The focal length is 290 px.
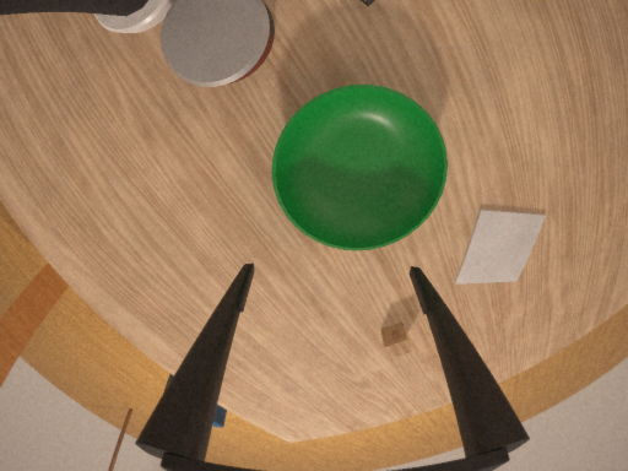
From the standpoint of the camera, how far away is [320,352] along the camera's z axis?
1.324 feet

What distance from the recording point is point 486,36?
18.4cm

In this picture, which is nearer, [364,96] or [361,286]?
[364,96]

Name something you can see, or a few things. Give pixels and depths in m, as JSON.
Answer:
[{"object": "bowl", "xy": [359, 167], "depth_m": 0.252}, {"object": "block", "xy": [395, 340], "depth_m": 0.349}, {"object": "can", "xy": [216, 39], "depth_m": 0.168}, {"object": "tile", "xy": [499, 245], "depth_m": 0.297}]

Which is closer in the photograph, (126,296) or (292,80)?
(292,80)

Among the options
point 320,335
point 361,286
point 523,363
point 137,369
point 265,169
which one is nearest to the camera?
point 265,169

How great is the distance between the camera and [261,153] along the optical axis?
25.0cm

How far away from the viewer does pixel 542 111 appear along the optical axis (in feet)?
0.702

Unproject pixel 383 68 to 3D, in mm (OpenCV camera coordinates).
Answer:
(56, -136, 209)

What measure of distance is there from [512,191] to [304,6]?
0.269 m

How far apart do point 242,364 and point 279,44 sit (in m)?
0.433

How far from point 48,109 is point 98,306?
0.302 m

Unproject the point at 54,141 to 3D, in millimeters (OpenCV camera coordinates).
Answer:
(-296, -107, 231)

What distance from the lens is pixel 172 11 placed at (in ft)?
0.500

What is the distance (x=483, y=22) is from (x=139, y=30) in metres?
0.294

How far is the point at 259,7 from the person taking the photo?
15.6 cm

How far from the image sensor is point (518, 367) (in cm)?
46.5

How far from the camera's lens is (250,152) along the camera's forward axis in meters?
0.250
